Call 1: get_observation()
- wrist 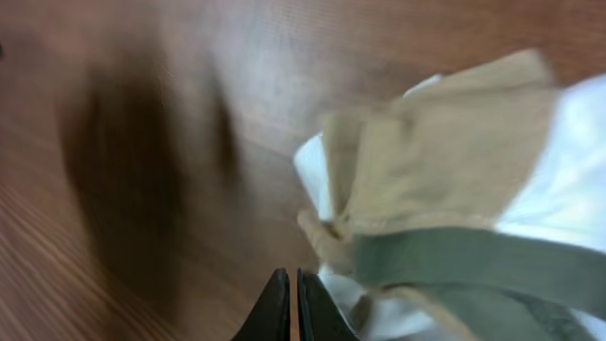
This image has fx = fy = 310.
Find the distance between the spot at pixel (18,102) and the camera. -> 9.7 in
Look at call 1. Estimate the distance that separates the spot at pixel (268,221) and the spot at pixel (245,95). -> 2.8 in
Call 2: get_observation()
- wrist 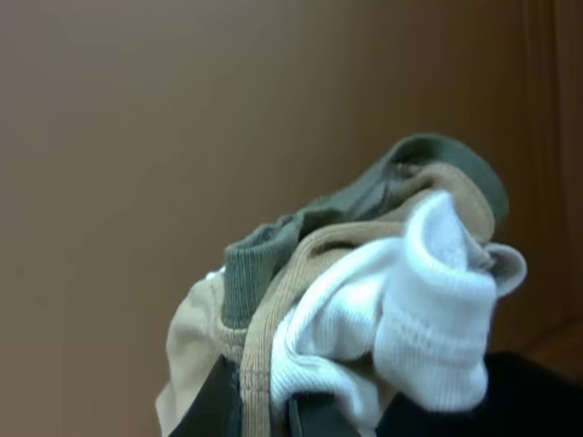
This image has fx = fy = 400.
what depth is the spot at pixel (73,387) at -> 11.3 in
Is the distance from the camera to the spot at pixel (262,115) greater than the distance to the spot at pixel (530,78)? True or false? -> False
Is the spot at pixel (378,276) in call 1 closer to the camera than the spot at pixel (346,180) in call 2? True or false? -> True
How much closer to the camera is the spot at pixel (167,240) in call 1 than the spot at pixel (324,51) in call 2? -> 3.0 in
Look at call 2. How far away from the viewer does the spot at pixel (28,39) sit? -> 8.4 in
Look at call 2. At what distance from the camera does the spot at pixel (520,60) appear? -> 12.1 in
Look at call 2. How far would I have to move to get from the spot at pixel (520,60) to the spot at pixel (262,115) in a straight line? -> 8.1 in
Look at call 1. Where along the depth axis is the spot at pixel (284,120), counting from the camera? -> 6.4 in
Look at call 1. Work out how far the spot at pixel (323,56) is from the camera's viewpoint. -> 6.2 in
